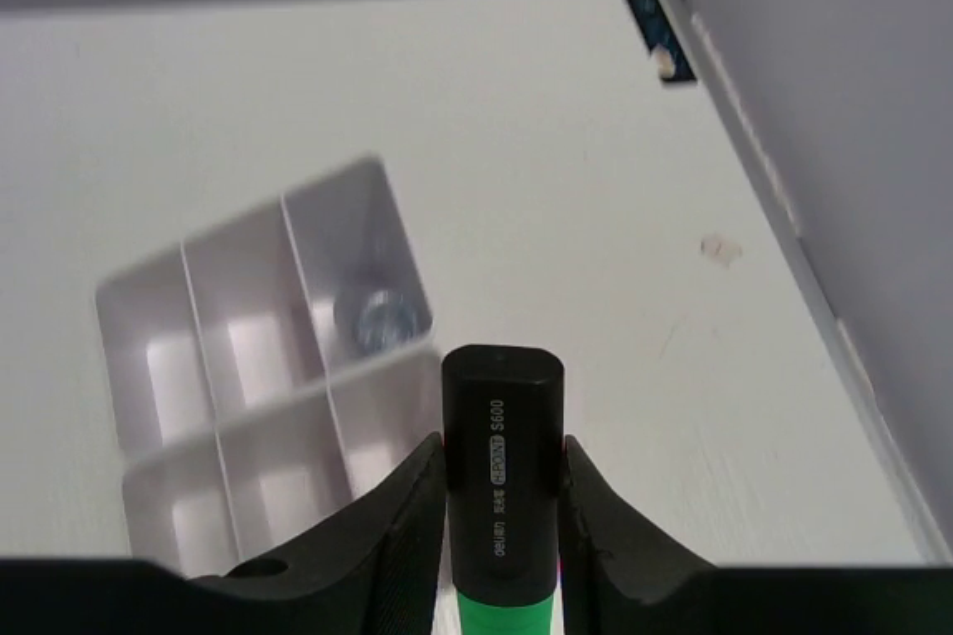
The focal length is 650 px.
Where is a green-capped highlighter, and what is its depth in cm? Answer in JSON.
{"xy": [503, 393], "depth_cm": 12.5}
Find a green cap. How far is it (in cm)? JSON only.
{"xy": [499, 634], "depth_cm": 15.9}
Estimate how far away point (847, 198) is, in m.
0.469
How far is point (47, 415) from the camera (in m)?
0.355
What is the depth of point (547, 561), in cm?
14.8
